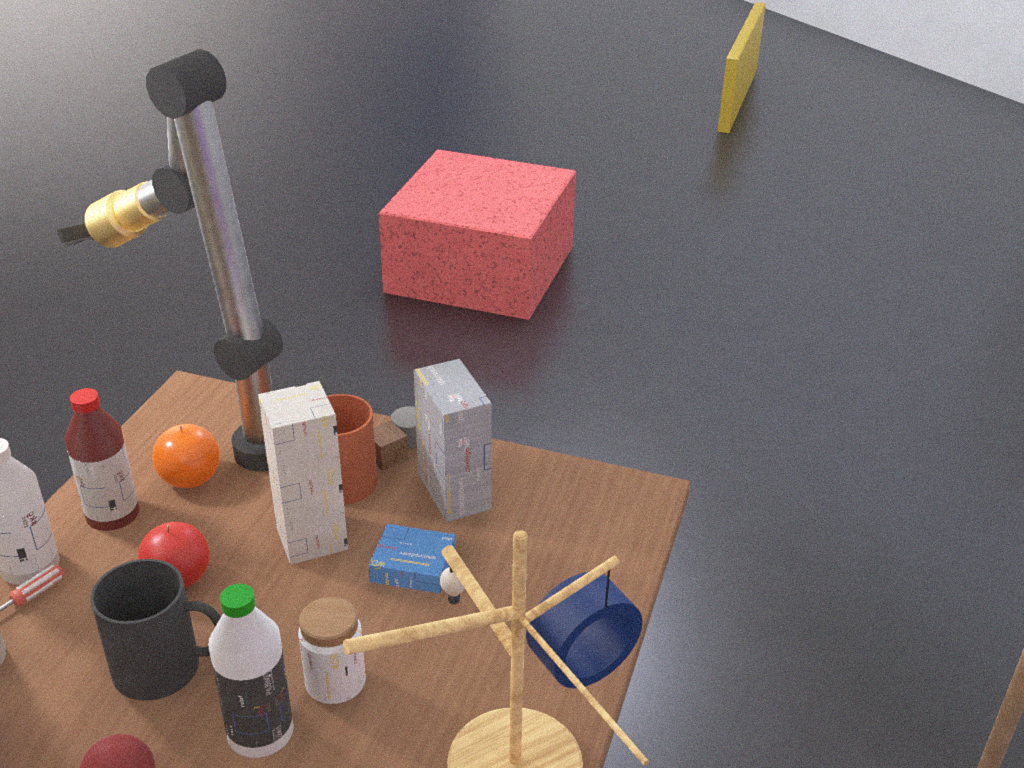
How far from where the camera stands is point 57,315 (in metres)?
2.993

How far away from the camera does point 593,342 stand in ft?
9.594

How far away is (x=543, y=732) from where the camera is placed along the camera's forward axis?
1.149 meters

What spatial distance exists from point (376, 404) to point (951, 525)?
127.0 centimetres

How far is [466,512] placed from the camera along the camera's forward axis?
4.655ft

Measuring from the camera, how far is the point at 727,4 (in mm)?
5116

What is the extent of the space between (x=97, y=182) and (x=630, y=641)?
2.985 m

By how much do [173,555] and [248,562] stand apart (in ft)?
0.340

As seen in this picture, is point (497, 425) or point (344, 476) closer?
point (344, 476)

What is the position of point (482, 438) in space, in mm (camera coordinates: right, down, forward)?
(-34, 63, 1364)

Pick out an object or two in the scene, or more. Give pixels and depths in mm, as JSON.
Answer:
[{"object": "cube", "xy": [390, 445], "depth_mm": 1478}, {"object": "bulb", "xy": [451, 586], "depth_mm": 1119}]

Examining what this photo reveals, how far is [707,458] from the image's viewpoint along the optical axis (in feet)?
8.388

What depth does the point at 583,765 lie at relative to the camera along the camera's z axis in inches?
44.68

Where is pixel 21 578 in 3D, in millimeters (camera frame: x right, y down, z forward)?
(-550, 218, 1316)

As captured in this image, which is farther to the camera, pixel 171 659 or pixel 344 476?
pixel 344 476

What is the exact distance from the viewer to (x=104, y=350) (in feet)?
9.406

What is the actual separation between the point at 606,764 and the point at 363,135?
8.438ft

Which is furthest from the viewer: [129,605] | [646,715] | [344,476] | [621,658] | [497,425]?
[497,425]
